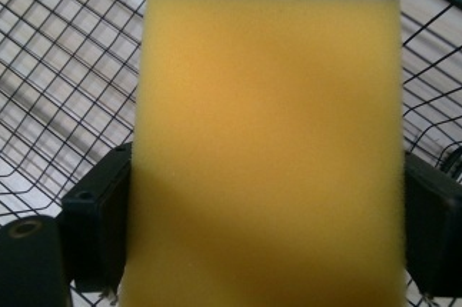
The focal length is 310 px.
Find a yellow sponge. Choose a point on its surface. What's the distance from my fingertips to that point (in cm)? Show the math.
Where the fingertips would meet: pixel (250, 153), depth ≈ 11.2 cm
Yellow sponge: pixel (265, 227), depth ≈ 6.9 cm
Ahead = object depth - fingertip depth = 6.9 - 11.2 = -4.3 cm
Right of the fingertips ≈ 0.0 cm
Down from the fingertips ≈ 1.4 cm
Total distance = √(ahead² + right² + down²) = √((-4.3)² + 0.0² + 1.4²) = 4.5 cm
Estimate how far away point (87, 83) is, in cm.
16.7
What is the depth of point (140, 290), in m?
0.07
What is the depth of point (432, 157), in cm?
15.3
